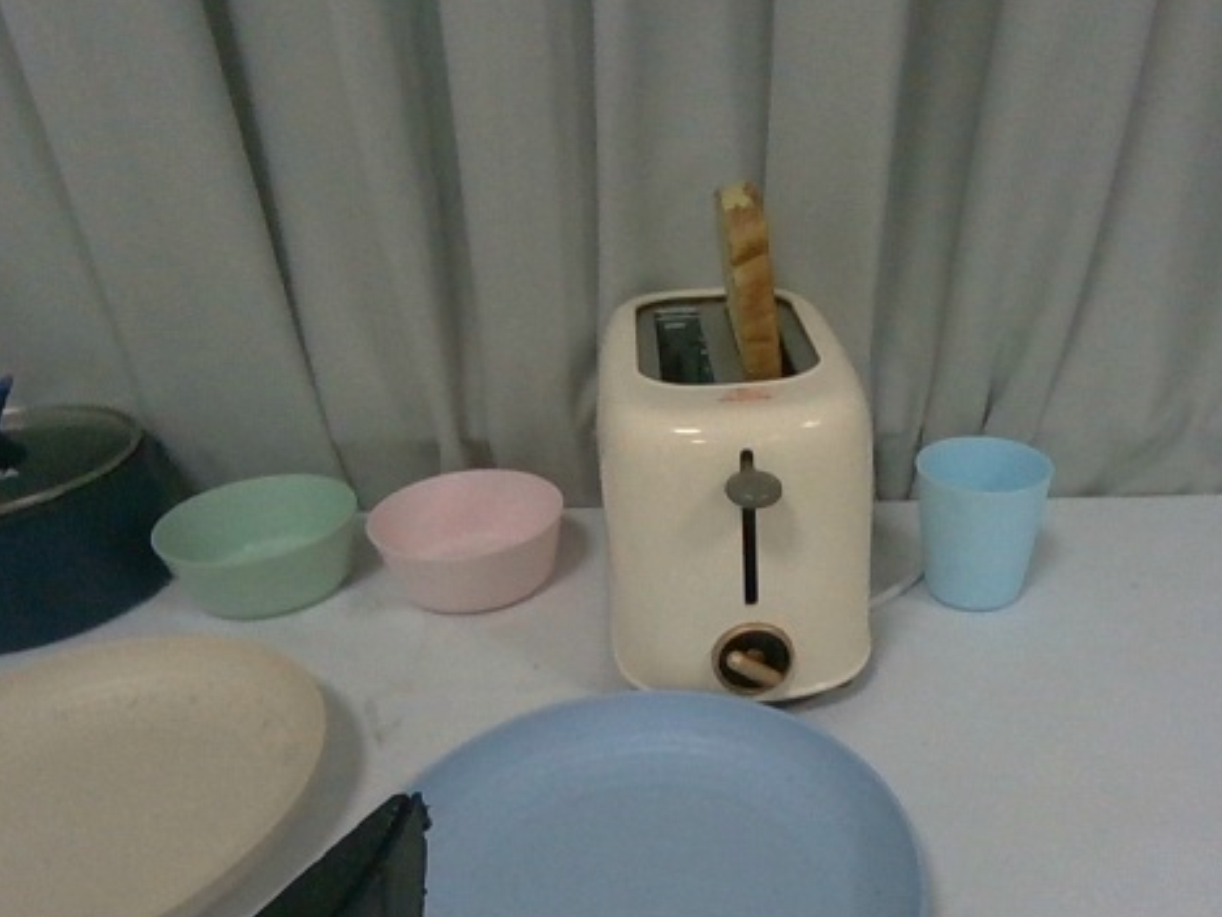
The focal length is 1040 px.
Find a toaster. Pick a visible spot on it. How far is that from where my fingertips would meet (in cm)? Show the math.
Where the fingertips would meet: at (804, 800), depth ≈ 10.0 cm
Toaster: at (736, 483), depth ≈ 44.5 cm
Ahead = object depth − fingertip depth = 44.5 − 10.0 = 34.5 cm
Right of the fingertips ≈ -0.2 cm
Down from the fingertips ≈ -5.9 cm
Straight-line distance = √(ahead² + right² + down²) = √(34.5² + (-0.2)² + (-5.9)²) = 35.0 cm
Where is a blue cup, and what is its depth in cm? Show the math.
Location: (986, 527)
Edge pixels: (983, 436), (983, 608)
Apparent size = 608 − 436 = 172 px
True size ≈ 10.4 cm
Distance from the camera = focal length × true size / apparent size = 1040 × 10.4 / 172 = 62.9 cm
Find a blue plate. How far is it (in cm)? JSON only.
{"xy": [678, 905], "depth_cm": 41.6}
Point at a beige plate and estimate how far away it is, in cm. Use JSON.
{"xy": [76, 801], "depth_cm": 47.5}
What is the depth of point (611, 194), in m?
0.592
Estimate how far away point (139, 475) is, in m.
0.628
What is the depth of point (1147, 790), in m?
0.476
